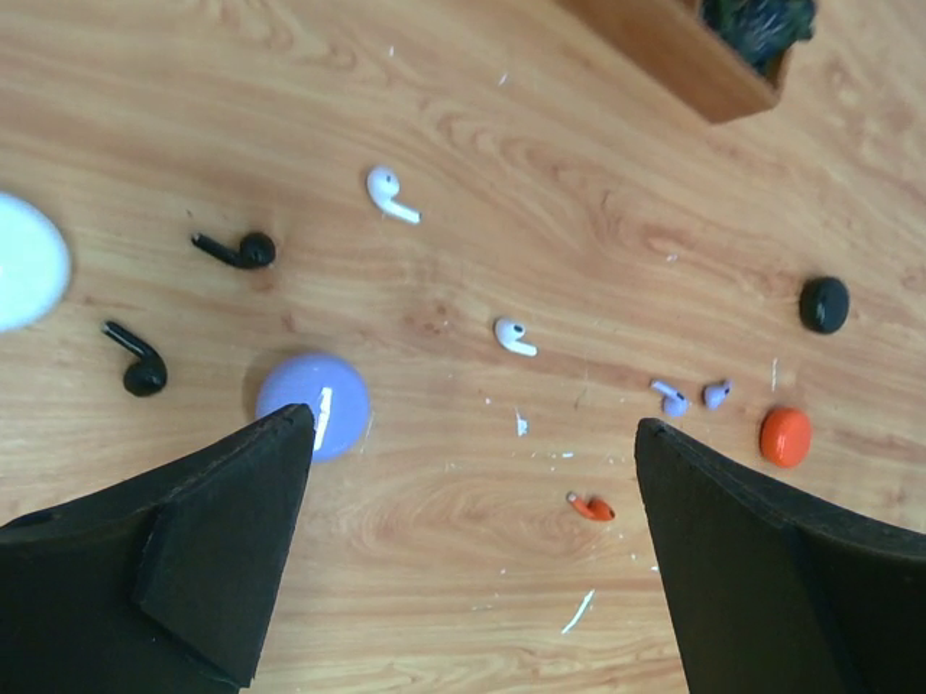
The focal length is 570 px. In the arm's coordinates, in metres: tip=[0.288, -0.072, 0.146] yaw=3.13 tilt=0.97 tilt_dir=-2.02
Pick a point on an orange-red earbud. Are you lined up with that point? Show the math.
Orange-red earbud: pixel (589, 506)
Spot straight below the gripper: (334, 385)
Offset right in the image ≈ 0.172 m
Offset up in the image ≈ -0.084 m
Image right, in the arm's axes = (cos(yaw), sin(yaw)) = (cos(3.13), sin(3.13)) = (-1.000, 0.012)
Image up, in the arm's axes = (-sin(yaw), cos(yaw)) = (-0.012, -1.000)
Move = offset right · image right + offset up · image up = 0.172 · (-1.000, 0.012) + (-0.084) · (-0.012, -1.000) = (-0.171, 0.086) m
Target = tip + move = (0.288, -0.072) + (-0.171, 0.086) = (0.117, 0.014) m
Length of the move = √((-0.171)² + 0.086²) = 0.191 m
Lined up (within 0.02 m)? 0.191 ≥ 0.02, so no
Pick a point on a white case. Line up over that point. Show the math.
White case: pixel (26, 260)
Spot straight below the gripper: (334, 385)
Offset right in the image ≈ -0.109 m
Offset up in the image ≈ 0.046 m
Image right, in the arm's axes = (cos(yaw), sin(yaw)) = (cos(3.13), sin(3.13)) = (-1.000, 0.012)
Image up, in the arm's axes = (-sin(yaw), cos(yaw)) = (-0.012, -1.000)
Move = offset right · image right + offset up · image up = -0.109 · (-1.000, 0.012) + 0.046 · (-0.012, -1.000) = (0.108, -0.047) m
Target = tip + move = (0.288, -0.072) + (0.108, -0.047) = (0.396, -0.119) m
Length of the move = √(0.108² + (-0.047)²) = 0.118 m
Lined up before the move (within 0.02 m)? 0.118 ≥ 0.02, so no
